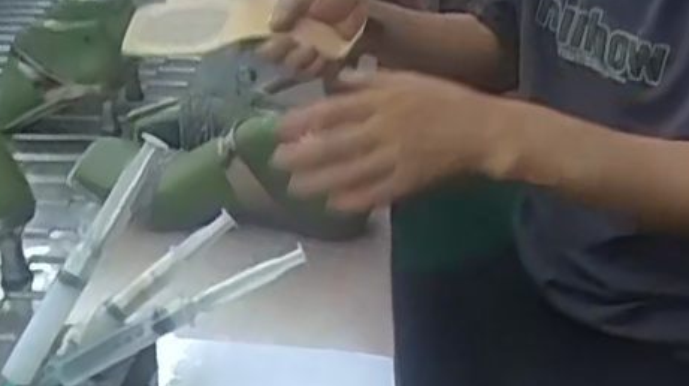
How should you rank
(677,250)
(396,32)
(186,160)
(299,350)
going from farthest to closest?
(396,32), (677,250), (186,160), (299,350)

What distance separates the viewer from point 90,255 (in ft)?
1.633

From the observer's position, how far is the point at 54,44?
108.0cm

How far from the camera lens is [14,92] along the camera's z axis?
1085mm

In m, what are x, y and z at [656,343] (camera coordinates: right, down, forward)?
(0.303, 0.146, 0.869)

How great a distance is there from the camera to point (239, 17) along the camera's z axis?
91.3 centimetres

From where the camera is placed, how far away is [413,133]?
0.653m

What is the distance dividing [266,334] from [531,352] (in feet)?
1.214

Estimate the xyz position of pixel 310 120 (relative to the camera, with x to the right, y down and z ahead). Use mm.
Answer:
(-26, -55, 683)

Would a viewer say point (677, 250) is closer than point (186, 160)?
No

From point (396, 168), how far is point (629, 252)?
0.348 metres

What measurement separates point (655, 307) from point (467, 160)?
327 millimetres

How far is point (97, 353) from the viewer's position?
0.526 metres

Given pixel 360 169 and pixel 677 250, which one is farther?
pixel 677 250

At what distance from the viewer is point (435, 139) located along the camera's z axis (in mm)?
655

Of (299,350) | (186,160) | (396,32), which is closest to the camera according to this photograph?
(299,350)

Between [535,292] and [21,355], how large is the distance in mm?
587

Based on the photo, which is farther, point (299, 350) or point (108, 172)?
point (108, 172)

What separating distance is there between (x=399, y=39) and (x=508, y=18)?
14.3 cm

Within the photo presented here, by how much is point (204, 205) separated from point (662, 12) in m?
0.447

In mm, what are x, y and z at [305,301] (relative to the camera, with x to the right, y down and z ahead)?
(-29, 81, 678)

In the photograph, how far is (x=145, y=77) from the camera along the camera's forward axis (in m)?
1.281

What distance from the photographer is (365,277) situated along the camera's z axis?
2.387 ft
